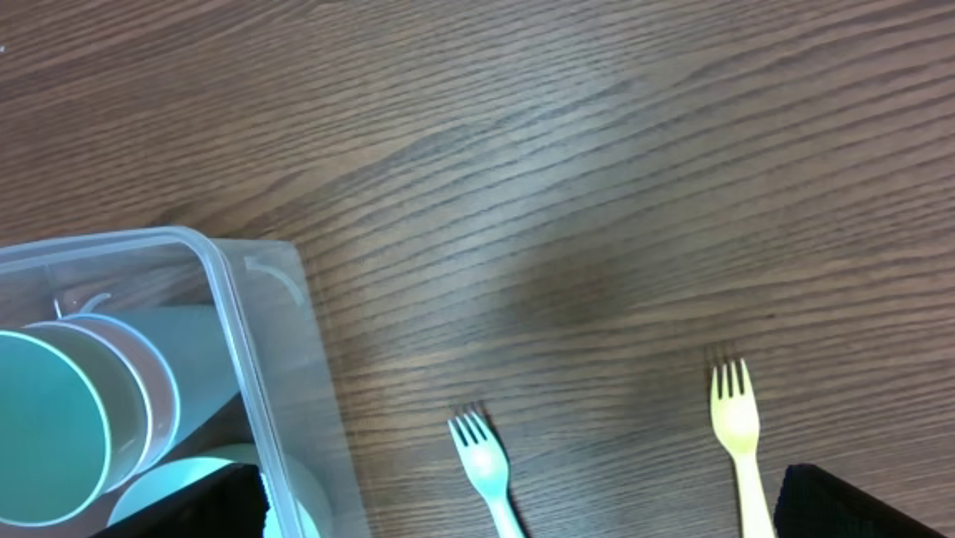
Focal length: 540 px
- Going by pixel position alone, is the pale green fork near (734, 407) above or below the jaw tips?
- above
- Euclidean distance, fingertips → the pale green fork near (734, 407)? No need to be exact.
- 10 inches
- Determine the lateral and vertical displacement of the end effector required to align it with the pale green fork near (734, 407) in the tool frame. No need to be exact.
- right 5 inches, down 4 inches
